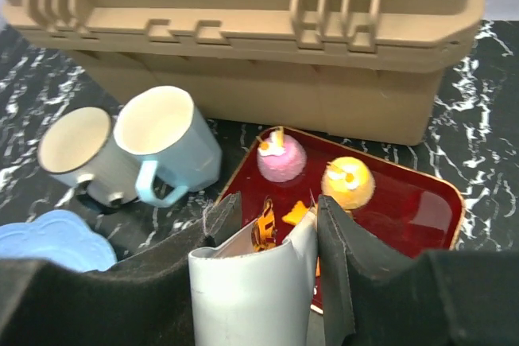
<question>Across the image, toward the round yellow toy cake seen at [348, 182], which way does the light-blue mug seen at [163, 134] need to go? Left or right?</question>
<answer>right</answer>
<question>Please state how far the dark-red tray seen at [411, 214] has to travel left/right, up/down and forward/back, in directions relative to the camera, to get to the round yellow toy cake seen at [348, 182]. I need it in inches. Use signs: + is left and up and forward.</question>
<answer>(2.6, 1.3, -0.2)</answer>
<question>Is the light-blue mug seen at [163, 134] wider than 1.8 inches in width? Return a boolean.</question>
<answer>True</answer>
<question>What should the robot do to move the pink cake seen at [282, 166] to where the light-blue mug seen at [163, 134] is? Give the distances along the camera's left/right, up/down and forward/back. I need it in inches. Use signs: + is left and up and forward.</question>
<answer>(4.4, 1.3, -2.2)</answer>
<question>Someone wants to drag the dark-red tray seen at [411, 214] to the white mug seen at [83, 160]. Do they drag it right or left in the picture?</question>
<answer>left</answer>
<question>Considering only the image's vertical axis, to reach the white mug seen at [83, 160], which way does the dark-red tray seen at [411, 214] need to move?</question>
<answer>up</answer>
